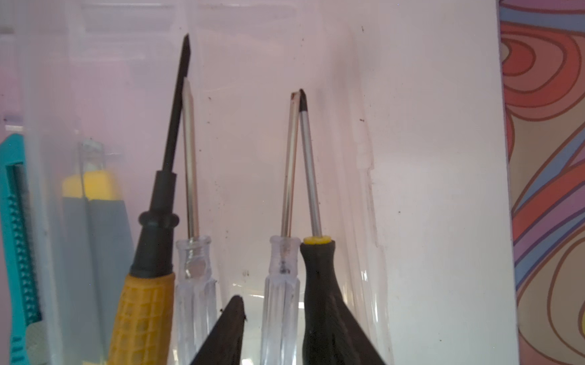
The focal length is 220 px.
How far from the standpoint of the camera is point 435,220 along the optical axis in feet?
0.949

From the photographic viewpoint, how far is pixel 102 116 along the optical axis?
21.4 cm

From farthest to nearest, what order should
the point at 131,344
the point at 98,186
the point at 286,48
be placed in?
the point at 286,48
the point at 98,186
the point at 131,344

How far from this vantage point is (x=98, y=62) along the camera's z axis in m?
0.217

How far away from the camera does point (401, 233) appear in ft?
0.914

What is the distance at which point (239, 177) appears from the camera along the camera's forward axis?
0.241 m

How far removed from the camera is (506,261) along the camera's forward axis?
308 mm

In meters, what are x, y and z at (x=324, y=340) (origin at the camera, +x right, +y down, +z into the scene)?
(0.012, 0.059, 0.089)

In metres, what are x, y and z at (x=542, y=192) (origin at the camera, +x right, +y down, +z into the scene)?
(0.353, 0.013, 0.334)

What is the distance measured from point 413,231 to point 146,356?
0.934 ft

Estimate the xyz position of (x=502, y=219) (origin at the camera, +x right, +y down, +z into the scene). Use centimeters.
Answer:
(27.7, 4.6, 31.0)

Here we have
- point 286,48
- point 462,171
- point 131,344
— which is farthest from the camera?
point 462,171

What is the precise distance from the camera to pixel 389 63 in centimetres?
28.6

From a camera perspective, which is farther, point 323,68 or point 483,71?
point 483,71

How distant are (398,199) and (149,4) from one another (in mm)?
347

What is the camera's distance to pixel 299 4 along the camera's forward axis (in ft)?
0.869

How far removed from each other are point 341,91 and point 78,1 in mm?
292

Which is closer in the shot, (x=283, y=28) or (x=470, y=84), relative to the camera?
(x=283, y=28)

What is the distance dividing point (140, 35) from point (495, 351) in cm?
54.8

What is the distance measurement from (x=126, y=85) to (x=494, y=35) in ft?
1.546

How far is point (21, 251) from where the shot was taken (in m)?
0.191

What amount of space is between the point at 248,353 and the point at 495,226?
34.1 cm
